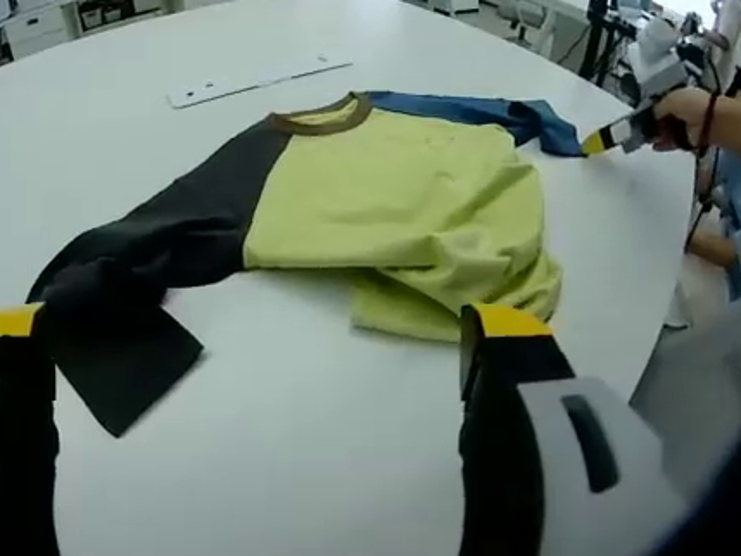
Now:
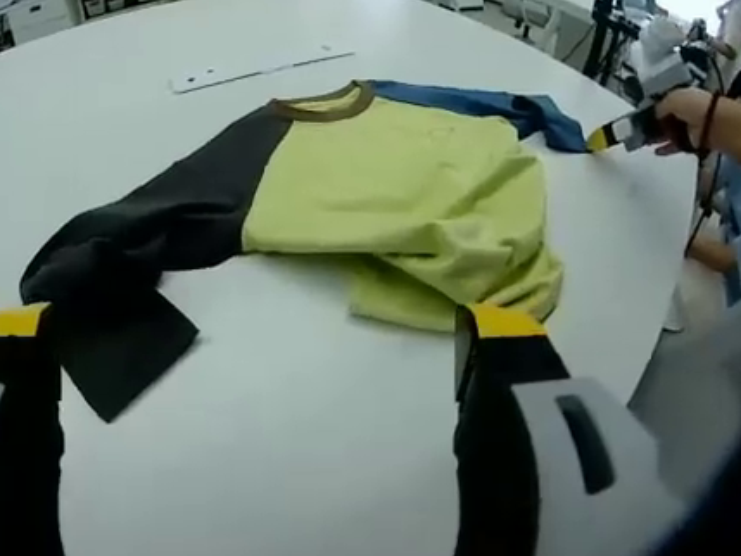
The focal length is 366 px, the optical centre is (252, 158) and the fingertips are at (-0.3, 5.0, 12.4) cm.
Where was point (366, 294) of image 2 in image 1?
[368, 306]
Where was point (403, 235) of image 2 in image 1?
[402, 248]
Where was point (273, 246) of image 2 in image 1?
[275, 261]
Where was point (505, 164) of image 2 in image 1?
[502, 173]
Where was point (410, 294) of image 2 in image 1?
[411, 306]
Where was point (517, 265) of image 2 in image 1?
[515, 273]
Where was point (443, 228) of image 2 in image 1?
[441, 241]
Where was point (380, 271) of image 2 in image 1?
[381, 284]
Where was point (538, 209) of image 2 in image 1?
[535, 216]
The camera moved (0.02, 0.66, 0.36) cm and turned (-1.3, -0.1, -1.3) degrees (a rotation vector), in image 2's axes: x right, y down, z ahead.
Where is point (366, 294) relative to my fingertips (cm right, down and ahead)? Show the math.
In image 1: (368, 306)
Lens distortion: too large to triangulate
Depth by eye ≈ 21.9 cm
Right of the camera ≈ 7.4 cm
Down from the camera ≈ 8.9 cm
From the fingertips = (right, down, depth) - fingertips = (7.4, 8.9, 21.9) - (-0.3, 5.0, 12.4) = (7.7, 3.9, 9.5) cm
Would closing now pinch that exact spot? no
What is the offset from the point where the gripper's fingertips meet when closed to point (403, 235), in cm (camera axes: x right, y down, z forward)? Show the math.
In image 1: (402, 248)
Lens distortion: small
With the camera's turn undone = (402, 248) rotated by (1.3, 0.1, 1.3) degrees = (400, 243)
Parallax in y = 243 - 235 = 8 px, too small to triangulate
Depth by eye ≈ 20.8 cm
Right of the camera ≈ 9.3 cm
Down from the camera ≈ 4.7 cm
From the fingertips = (right, down, depth) - fingertips = (9.3, 4.7, 20.8) - (-0.3, 5.0, 12.4) = (9.6, -0.3, 8.4) cm
Would closing now pinch that exact spot? no
